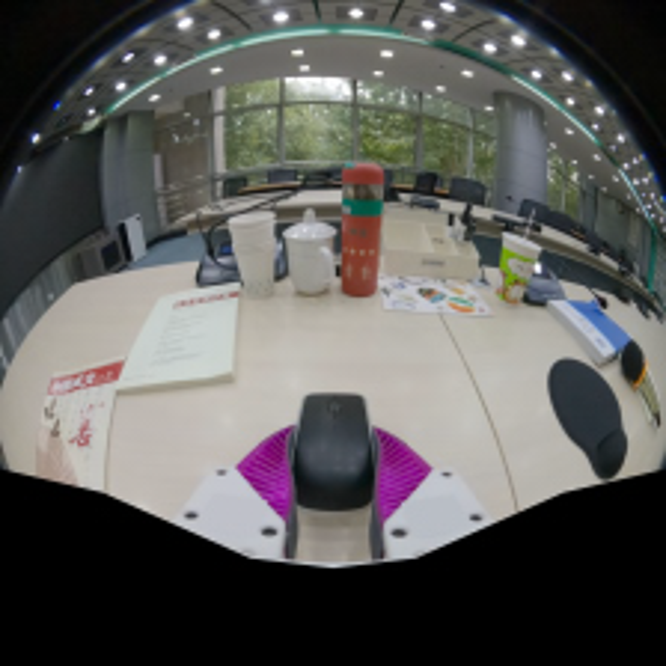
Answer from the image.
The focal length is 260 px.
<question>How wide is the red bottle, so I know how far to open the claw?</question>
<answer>0.056 m</answer>
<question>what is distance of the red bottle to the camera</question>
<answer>0.342 m</answer>
